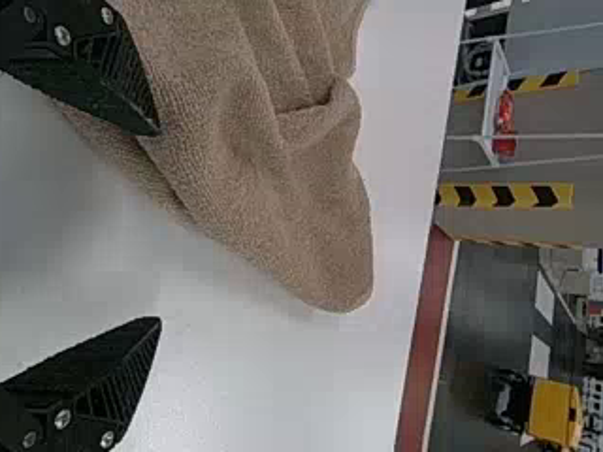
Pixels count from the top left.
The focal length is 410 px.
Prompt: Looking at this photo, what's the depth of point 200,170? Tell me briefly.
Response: The range from the camera to point 200,170 is 21.8 cm.

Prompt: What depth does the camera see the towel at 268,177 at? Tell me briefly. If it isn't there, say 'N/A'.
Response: Measured from the camera, the towel at 268,177 is 27.0 cm away.

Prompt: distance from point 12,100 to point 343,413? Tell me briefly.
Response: The distance separating point 12,100 and point 343,413 is roughly 34.9 cm.

